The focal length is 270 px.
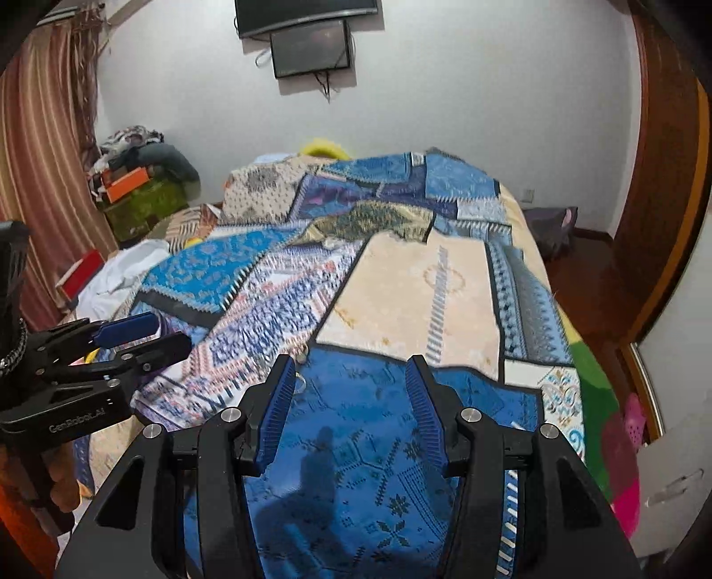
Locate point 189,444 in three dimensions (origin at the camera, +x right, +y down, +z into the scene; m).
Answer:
(-0.048, 0.046, 0.064)

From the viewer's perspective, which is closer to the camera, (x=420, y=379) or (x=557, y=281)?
(x=420, y=379)

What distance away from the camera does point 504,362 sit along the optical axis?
0.680 ft

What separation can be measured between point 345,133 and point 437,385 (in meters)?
1.494

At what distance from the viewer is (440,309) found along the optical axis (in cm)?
27.1

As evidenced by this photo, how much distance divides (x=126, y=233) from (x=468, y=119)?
2.120 meters

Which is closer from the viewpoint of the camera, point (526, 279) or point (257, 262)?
point (526, 279)

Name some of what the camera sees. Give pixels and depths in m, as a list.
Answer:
- cream panel (400, 303): 0.274 m
- small pale trinket (304, 352): 0.224 m
- spread (356, 445): 0.142 m

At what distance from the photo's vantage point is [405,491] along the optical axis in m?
0.122

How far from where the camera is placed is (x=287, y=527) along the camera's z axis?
0.100 m

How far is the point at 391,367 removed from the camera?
8.05 inches

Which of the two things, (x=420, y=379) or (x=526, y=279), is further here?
(x=526, y=279)

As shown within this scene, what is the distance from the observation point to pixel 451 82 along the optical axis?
0.998m

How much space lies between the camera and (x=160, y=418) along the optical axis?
164 millimetres

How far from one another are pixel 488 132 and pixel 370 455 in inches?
62.05

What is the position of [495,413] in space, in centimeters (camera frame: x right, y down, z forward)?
(11.0, 8.8, 16.9)

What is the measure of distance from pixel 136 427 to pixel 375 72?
5.021 feet

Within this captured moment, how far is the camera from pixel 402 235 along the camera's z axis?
0.388 metres
